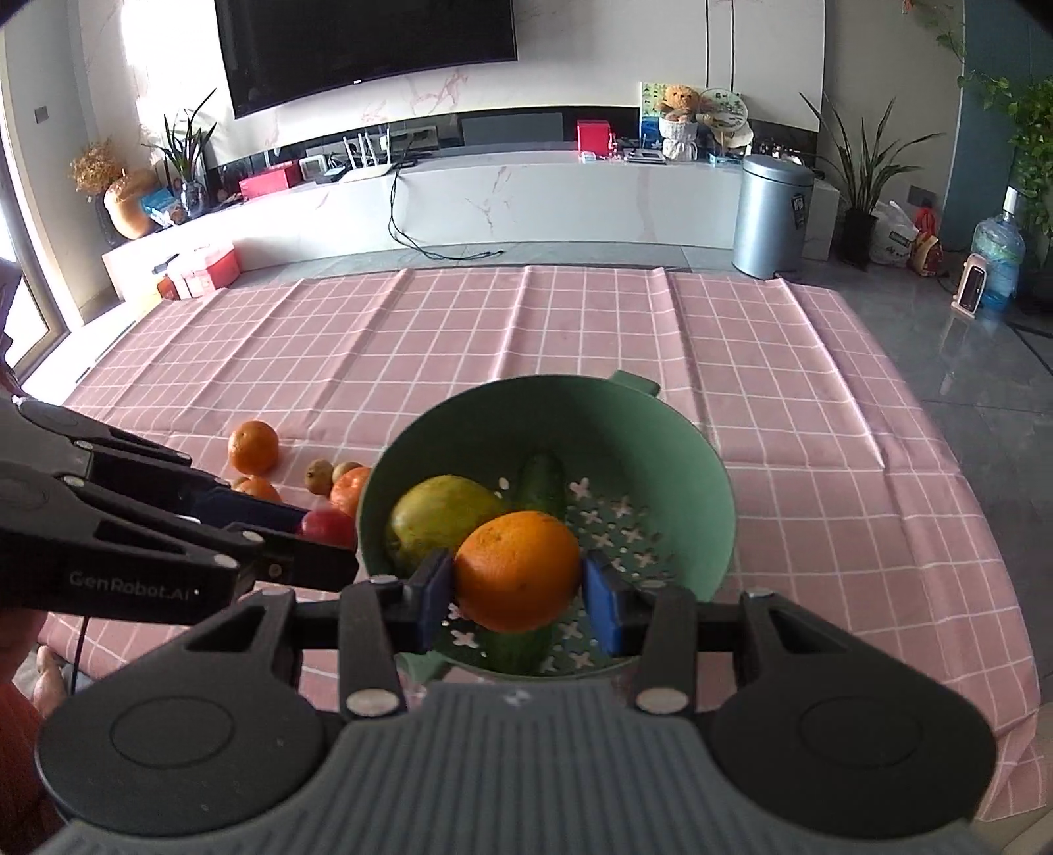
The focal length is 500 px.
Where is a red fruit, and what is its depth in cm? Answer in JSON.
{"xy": [330, 527], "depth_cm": 17.9}
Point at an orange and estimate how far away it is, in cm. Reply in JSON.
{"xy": [517, 568], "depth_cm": 13.5}
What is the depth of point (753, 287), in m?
0.55
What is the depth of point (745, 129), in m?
1.40
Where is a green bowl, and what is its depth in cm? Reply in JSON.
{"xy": [649, 491], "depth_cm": 30.7}
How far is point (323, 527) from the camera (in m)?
0.18
